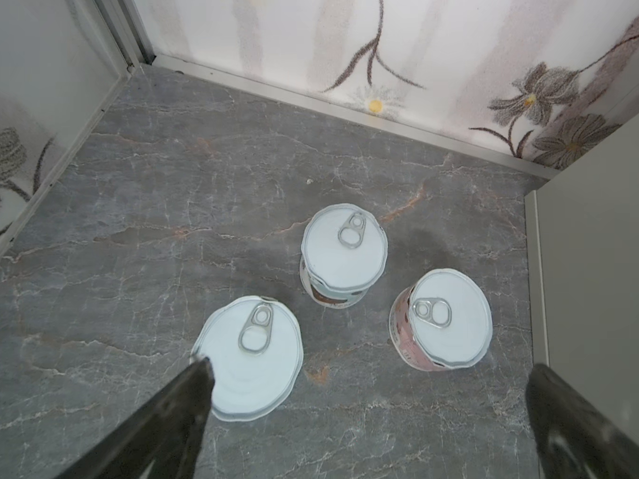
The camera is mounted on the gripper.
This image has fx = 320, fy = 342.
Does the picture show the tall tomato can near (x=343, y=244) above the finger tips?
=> Yes.
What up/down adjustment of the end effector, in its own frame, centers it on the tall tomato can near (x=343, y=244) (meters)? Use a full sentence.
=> The gripper's vertical error to the tall tomato can near (x=343, y=244), expressed in its own frame, is 0.069 m down.
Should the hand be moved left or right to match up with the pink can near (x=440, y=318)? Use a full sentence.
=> In this image, the pink can near (x=440, y=318) sits on the gripper's right.
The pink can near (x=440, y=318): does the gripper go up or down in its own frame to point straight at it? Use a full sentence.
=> In the tool frame, pointing straight at the pink can near (x=440, y=318) requires the gripper to move down.
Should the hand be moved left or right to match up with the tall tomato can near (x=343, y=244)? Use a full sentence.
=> In this image, the tall tomato can near (x=343, y=244) sits on the gripper's left.
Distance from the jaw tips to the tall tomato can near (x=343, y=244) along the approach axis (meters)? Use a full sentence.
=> Ignoring sideways offset, the tall tomato can near (x=343, y=244) is ahead of the fingertips along the gripper's axis by 0.163 m.
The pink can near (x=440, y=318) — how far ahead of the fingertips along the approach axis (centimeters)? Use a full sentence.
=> The forward offset of the pink can near (x=440, y=318) from the gripper's fingertips along the gripper's pointing direction is 13.0 cm.
